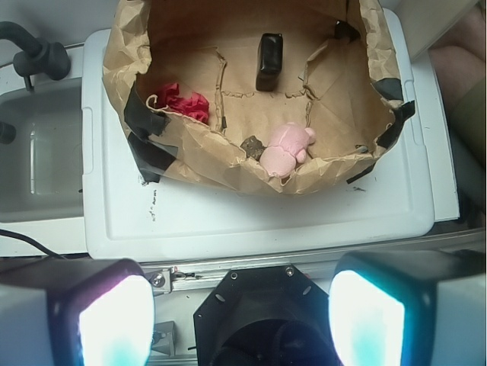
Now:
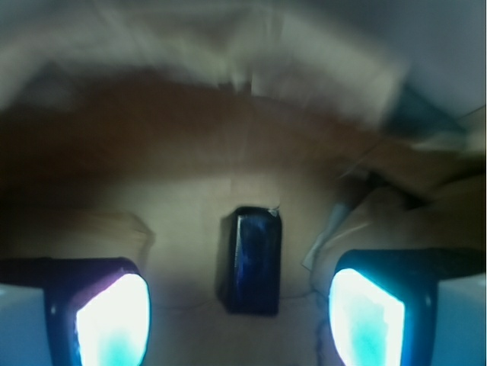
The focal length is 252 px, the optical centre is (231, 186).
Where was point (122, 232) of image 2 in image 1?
[213, 61]
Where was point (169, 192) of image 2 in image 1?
[233, 44]
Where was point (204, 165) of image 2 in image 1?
[249, 30]
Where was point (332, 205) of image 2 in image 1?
[315, 49]
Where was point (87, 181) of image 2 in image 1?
[197, 39]
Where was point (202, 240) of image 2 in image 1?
[249, 64]
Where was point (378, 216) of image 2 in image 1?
[339, 52]
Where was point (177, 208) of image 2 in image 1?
[237, 51]
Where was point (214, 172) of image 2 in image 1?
[254, 34]
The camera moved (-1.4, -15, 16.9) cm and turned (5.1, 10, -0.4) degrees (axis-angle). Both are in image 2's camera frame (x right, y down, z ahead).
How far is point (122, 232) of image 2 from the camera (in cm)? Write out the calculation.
In image 1: (213, 61)
Lens distortion: small
Without the rotation = (213, 61) rotated by (-5.1, -10, 0.4) degrees = (170, 85)
Shift in y = 85 - 232 = -147 px
Pixels from centre = 85 - 186 = -101 px
Depth = (focal length × move down - pixels from centre × move ahead) / shift = (252 × (-15) - (-101) × 16.9) / (-147) = (-3780 - (-1706.9)) / (-147) = -2073.1 / (-147) = 14.1 cm
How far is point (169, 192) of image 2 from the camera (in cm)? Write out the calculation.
In image 1: (233, 44)
Lens distortion: small
Without the rotation = (233, 44) rotated by (-5.1, -10, 0.4) degrees = (190, 70)
Shift in y = 70 - 192 = -122 px
Pixels from centre = 70 - 186 = -116 px
Depth = (focal length × move down - pixels from centre × move ahead) / shift = (252 × (-15) - (-116) × 16.9) / (-122) = (-3780 - (-1960.4)) / (-122) = -1819.6 / (-122) = 14.9 cm
